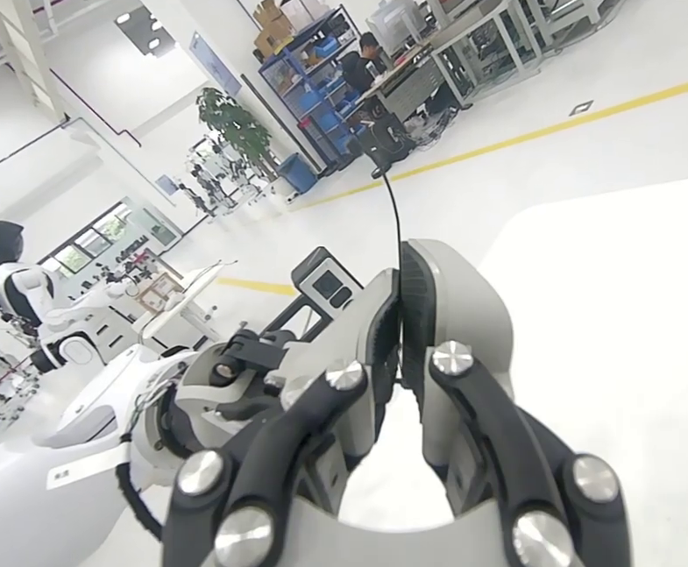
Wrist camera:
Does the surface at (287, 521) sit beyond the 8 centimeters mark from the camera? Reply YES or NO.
NO
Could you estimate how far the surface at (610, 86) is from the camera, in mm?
2176 millimeters
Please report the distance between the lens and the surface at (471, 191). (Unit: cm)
244.6 centimeters
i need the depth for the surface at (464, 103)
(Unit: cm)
377.0 centimeters
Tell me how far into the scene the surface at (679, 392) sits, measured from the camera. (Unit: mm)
287 millimeters
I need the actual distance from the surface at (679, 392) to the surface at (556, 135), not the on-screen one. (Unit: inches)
94.4 inches
